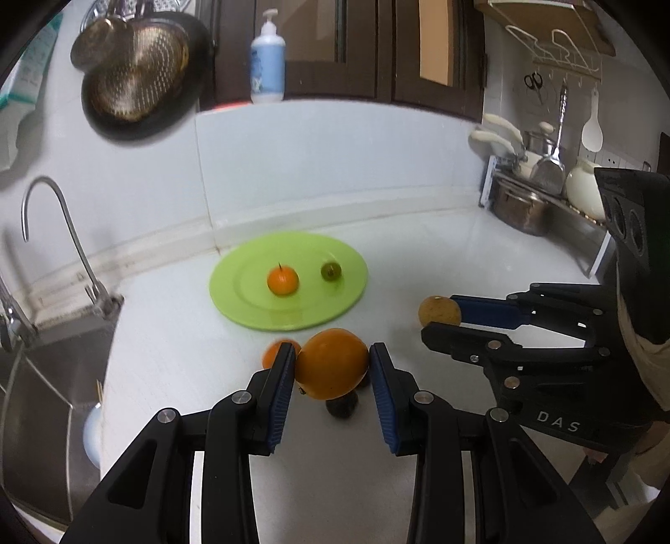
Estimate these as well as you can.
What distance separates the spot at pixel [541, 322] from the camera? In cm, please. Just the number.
12.6
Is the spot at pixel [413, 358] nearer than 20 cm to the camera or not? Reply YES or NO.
NO
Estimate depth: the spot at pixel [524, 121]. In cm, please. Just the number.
54.5
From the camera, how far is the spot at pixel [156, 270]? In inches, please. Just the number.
15.2
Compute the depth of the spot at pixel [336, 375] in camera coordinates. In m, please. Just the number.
0.107
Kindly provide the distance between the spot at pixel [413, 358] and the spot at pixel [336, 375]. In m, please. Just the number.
0.179
